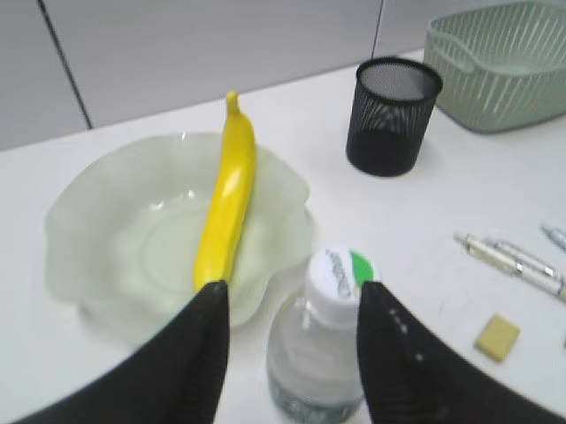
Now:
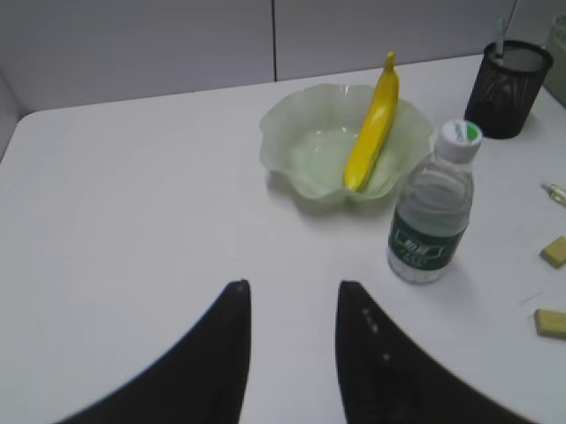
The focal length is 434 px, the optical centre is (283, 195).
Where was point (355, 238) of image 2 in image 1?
hidden
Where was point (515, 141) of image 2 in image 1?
[410, 177]
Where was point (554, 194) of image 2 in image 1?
[473, 249]
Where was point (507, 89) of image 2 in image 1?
[392, 120]
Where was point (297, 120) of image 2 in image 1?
[116, 196]
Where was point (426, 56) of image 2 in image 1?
[289, 72]
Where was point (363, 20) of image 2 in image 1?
[199, 36]
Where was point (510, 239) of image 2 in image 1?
hidden
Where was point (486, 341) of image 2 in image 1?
out of view
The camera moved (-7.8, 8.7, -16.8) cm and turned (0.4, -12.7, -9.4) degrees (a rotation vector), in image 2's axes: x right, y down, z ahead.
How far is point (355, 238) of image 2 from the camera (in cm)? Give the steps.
Same point in image 1: hidden, so can't triangulate
Depth: about 48.2 cm
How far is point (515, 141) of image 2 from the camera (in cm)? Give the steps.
Same point in image 1: (410, 177)
Lens distortion: small
With the camera's turn undone = (410, 177) rotated by (-0.4, 12.7, 9.4) degrees = (524, 210)
Disparity in y = 210 - 141 = 69 px
Pixels from centre = 210 - 195 = 15 px
Depth = (focal length * move down - pixels from centre * move ahead) / disparity = (434 * 8.7 - 15 * (-16.8)) / 69 = (3775.8 - (-252)) / 69 = 4027.8 / 69 = 58.4 cm
